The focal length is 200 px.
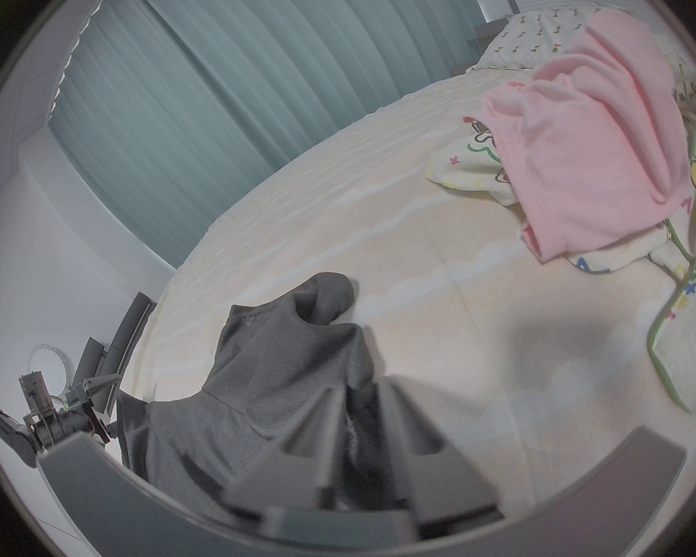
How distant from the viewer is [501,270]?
3.57 inches

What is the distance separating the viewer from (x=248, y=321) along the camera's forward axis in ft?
0.533

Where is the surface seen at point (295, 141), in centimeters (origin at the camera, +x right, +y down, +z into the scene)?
(-33.8, -86.8, 110.7)

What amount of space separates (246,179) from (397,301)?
156.5 centimetres

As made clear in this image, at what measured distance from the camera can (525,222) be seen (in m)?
0.089

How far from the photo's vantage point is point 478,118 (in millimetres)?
116

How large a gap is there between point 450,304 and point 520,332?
37 millimetres

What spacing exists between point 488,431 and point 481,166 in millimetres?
152

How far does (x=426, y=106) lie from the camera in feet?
1.261

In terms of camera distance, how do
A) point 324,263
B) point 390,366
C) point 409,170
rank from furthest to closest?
point 409,170 → point 324,263 → point 390,366

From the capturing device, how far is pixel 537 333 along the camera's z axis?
66mm

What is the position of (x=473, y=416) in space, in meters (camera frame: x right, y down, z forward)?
(0.050, 0.056, 0.063)

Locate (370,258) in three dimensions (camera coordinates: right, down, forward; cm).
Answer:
(1.7, -1.5, 15.1)

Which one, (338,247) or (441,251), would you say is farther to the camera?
(338,247)

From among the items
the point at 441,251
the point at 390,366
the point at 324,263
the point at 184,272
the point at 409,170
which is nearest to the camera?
the point at 390,366

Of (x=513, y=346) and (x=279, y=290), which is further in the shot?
(x=279, y=290)

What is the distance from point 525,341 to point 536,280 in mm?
33

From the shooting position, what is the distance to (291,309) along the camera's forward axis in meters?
0.116

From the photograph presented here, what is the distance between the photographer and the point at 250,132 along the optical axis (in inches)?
40.84

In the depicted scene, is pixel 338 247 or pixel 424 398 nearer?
pixel 424 398

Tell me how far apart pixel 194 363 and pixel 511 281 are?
1.053 ft

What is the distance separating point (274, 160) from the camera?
3.926 feet

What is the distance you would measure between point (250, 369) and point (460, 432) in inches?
4.88
